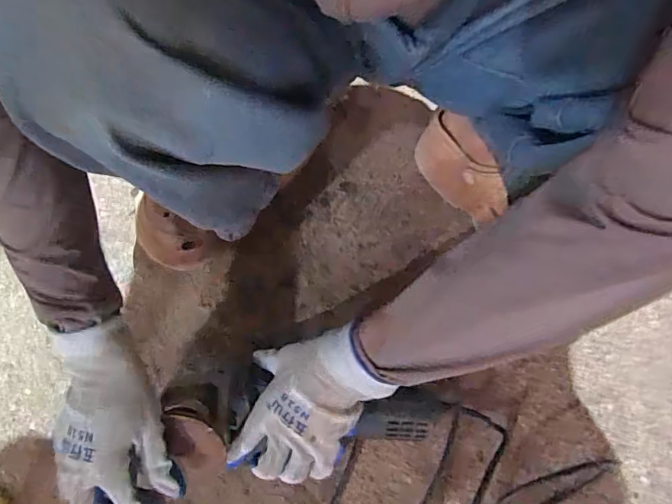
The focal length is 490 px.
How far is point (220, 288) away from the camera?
557mm

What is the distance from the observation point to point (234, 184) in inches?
15.95

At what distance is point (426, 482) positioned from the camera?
48.9 centimetres

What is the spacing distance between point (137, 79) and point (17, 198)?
158mm

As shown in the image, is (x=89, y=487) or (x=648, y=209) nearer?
(x=648, y=209)

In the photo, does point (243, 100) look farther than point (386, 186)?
No

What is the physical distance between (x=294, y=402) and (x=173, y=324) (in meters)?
0.204

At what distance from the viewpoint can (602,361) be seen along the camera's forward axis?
0.572 metres

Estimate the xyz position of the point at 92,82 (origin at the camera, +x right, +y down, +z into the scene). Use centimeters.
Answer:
(-10.6, -7.3, 20.4)

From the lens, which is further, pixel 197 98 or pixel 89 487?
pixel 89 487

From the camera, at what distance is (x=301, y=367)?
401 millimetres

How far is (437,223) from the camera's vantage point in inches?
24.69

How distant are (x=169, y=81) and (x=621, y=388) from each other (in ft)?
1.814

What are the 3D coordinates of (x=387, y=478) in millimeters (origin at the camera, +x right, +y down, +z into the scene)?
(50, 230, 491)

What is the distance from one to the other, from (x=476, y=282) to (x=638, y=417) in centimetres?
36.7

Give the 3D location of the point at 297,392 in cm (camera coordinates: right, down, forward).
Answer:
(-3.3, 11.9, 40.2)

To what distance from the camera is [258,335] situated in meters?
0.539

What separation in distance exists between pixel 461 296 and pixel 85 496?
0.314 meters

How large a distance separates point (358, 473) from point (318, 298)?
0.192 meters

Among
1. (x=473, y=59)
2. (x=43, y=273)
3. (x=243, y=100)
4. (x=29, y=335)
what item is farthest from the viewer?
(x=29, y=335)

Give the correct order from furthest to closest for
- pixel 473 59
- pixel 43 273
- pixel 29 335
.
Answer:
pixel 29 335
pixel 473 59
pixel 43 273

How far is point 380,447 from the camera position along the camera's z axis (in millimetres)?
504

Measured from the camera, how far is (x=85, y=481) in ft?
1.103
